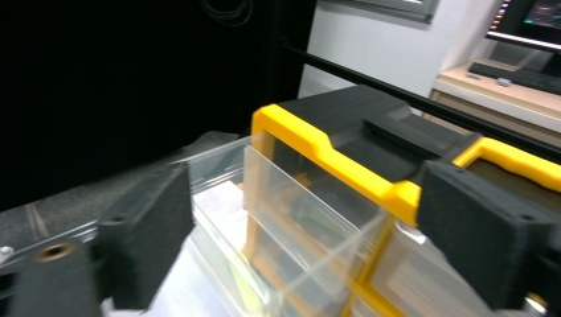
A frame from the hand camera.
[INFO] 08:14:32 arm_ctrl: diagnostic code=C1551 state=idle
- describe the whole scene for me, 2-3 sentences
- Two gripper fingers reach in from the left and right over clear plastic containers and a black unit with yellow edging. A large dark area fills the upper left. At the upper right there is a pale wall and a desk with a keyboard and part of a screen.
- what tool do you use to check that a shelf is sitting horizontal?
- A spirit level
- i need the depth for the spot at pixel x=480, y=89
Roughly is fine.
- ~1.2 m
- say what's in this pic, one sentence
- A close view of clear plastic bins and black units with bright trim, with dark gripper fingers at the edges and a desk in the background.
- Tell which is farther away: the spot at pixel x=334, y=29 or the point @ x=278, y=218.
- the spot at pixel x=334, y=29
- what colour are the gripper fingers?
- Black
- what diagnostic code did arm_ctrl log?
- The logged diagnostic code is C1551.
